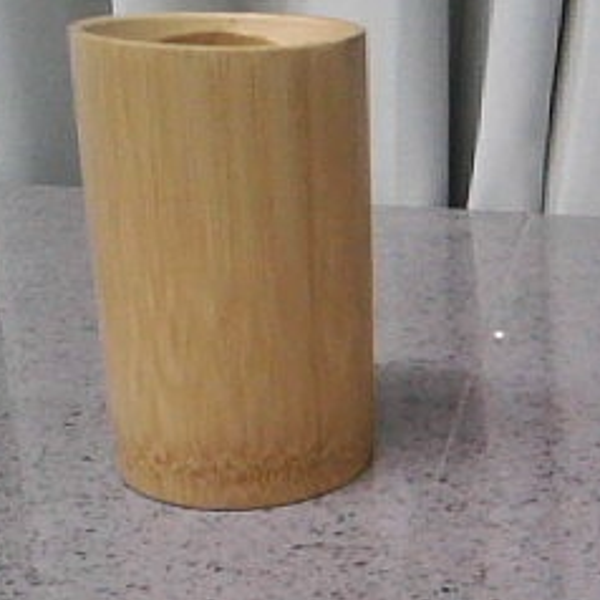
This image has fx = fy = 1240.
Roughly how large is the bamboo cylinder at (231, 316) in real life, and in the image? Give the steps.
Physical size ≈ 14.9 cm
Edges: (217, 13), (240, 507)
Apparent size = √((240 - 217)² + (507 - 13)²) = 495 px
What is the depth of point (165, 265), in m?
0.32
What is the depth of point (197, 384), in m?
0.34
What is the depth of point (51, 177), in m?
0.73
